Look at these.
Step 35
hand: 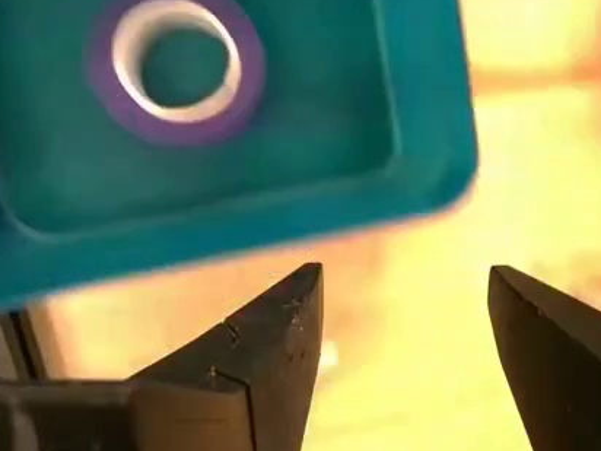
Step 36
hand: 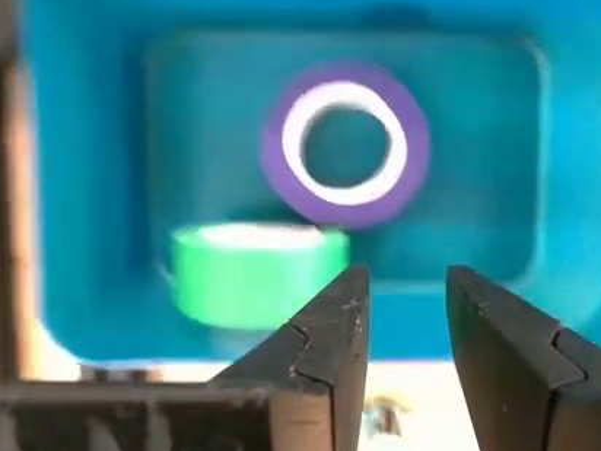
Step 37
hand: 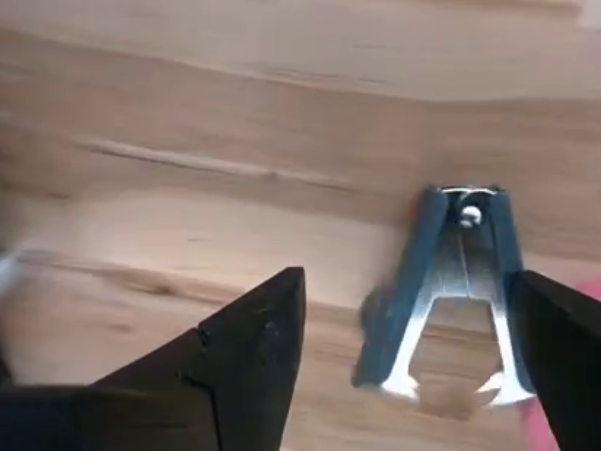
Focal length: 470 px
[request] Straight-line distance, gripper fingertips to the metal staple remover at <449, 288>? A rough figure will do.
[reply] 1 inch
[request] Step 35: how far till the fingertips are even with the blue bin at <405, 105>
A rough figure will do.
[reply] 5 inches
